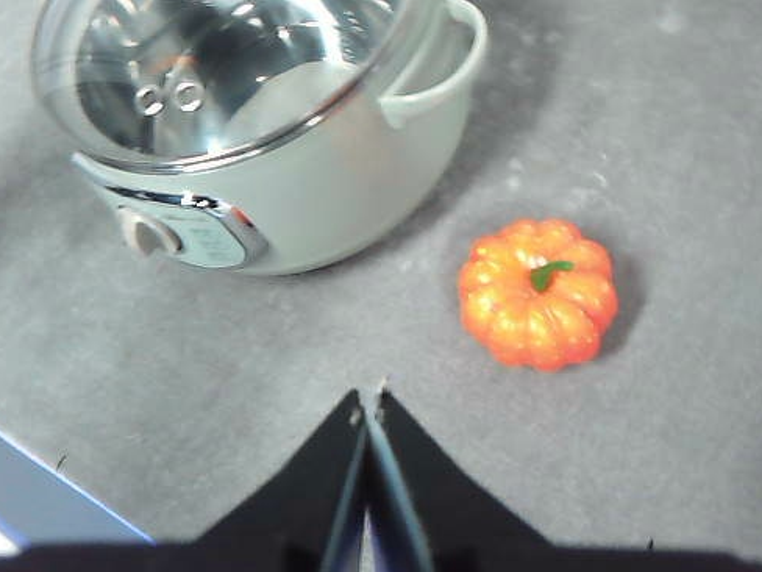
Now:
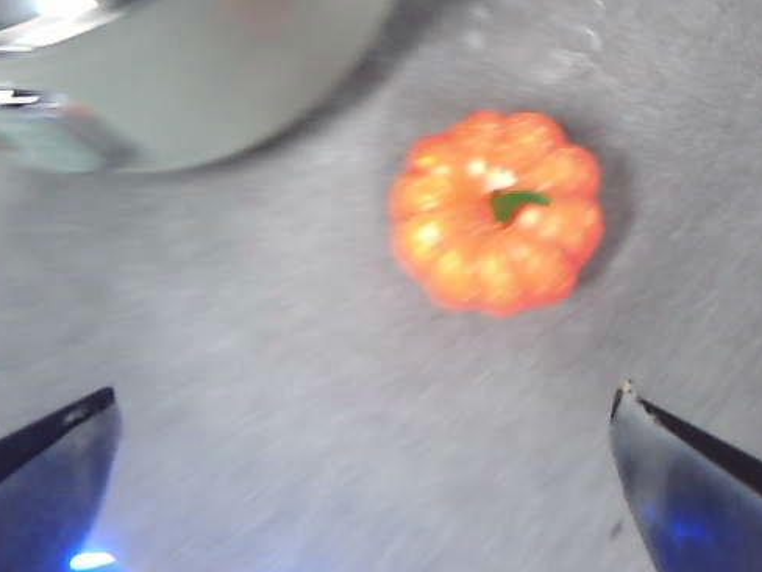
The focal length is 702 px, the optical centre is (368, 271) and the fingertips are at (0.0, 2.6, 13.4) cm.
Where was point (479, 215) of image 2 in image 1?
[522, 287]
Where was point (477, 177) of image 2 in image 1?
[519, 260]
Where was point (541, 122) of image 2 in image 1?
[565, 224]
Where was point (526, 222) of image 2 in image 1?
[558, 287]
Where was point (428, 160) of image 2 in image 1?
[483, 250]
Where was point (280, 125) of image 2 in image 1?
[372, 237]
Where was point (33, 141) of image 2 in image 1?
[197, 239]
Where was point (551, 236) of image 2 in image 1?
[577, 299]
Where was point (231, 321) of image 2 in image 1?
[330, 388]
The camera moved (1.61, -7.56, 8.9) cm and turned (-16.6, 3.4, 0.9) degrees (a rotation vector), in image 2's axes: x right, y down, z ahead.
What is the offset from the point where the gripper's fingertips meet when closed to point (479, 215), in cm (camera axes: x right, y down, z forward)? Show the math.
Same point in image 1: (522, 287)
Lens distortion: small
With the camera's turn undone = (522, 287) rotated by (16.6, -3.4, -0.9) degrees = (482, 78)
Disparity in y = 78 - 215 = -137 px
Pixels from centre = 78 - 271 = -193 px
Depth = (focal length · move down - pixels from centre · move ahead) / disparity = (702 · (-7.56) - (-193) · 8.9) / (-137) = (-5307.12 - (-1717.7)) / (-137) = -3589.42 / (-137) = 26.2 cm
Right of the camera = (x - centre x) · depth / focal length = (479 - 368) · 26.2 / 702 = 4.1 cm
Down from the camera = (y - centre y) · depth / focal length = (215 - 271) · 26.2 / 702 = -2.1 cm
From the fingertips = (right, down, depth) - fingertips = (4.1, -2.1, 26.2) - (0.0, 2.6, 13.4) = (4.1, -4.7, 12.8) cm
Between the fingers? no
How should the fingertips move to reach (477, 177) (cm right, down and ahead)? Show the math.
Same point in image 1: (519, 260)
Lens distortion: small
With the camera's turn undone = (519, 260) rotated by (16.6, -3.4, -0.9) degrees = (480, 49)
Disparity in y = 49 - 177 = -128 px
Pixels from centre = 49 - 271 = -222 px
Depth = (focal length · move down - pixels from centre · move ahead) / disparity = (702 · (-7.56) - (-222) · 8.9) / (-128) = (-5307.12 - (-1975.8)) / (-128) = -3331.32 / (-128) = 26.0 cm
Right of the camera = (x - centre x) · depth / focal length = (477 - 368) · 26.0 / 702 = 4.0 cm
Down from the camera = (y - centre y) · depth / focal length = (177 - 271) · 26.0 / 702 = -3.5 cm
From the fingertips = (right, down, depth) - fingertips = (4.0, -3.5, 26.0) - (0.0, 2.6, 13.4) = (4.0, -6.1, 12.6) cm
Between the fingers? no
